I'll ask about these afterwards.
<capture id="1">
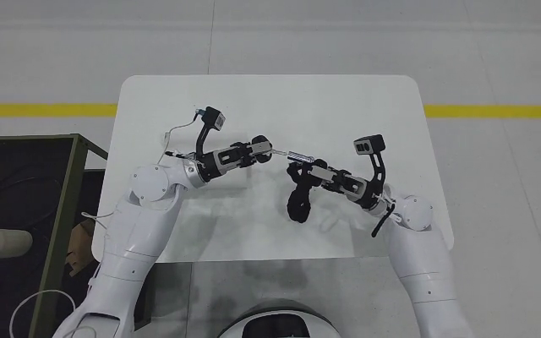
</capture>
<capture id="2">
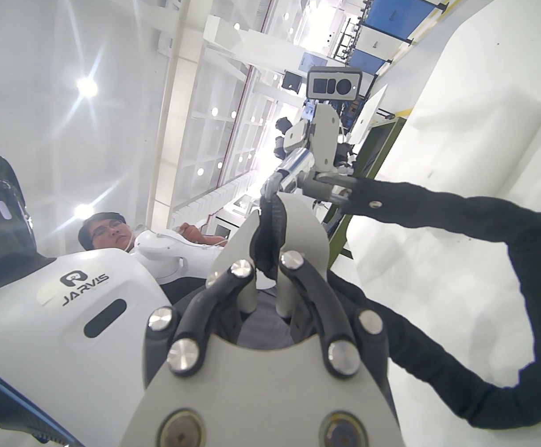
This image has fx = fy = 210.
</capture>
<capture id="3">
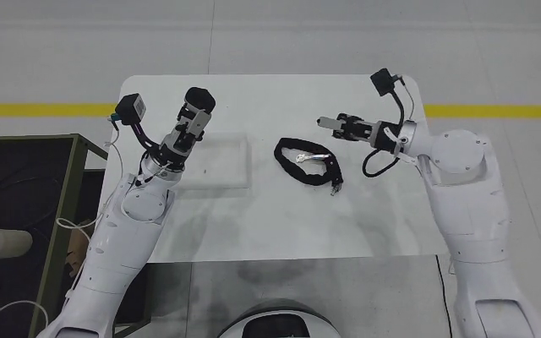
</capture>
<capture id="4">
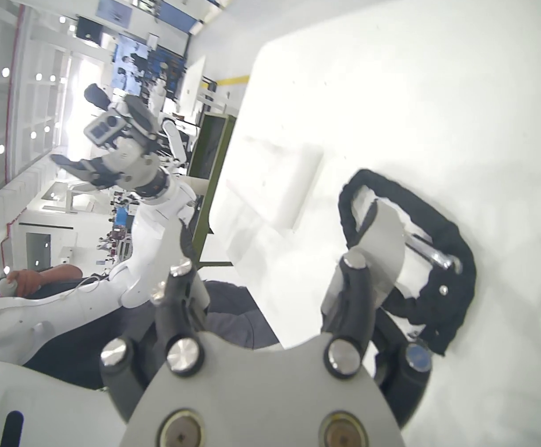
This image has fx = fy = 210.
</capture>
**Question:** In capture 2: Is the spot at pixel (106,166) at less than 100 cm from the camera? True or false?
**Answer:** False.

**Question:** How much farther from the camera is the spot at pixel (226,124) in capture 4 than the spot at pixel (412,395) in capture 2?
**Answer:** 51.4 cm.

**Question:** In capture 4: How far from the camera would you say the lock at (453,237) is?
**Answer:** 20.9 cm.

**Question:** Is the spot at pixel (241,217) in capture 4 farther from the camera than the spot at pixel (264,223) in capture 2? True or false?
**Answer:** True.

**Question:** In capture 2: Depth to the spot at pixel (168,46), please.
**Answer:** 375.9 cm.

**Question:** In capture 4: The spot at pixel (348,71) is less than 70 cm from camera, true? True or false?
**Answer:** True.

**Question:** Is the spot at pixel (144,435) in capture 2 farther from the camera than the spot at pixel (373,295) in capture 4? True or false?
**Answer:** False.

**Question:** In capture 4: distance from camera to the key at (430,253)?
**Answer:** 22.2 cm.

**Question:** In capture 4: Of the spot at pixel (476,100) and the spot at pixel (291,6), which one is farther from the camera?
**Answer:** The spot at pixel (291,6).

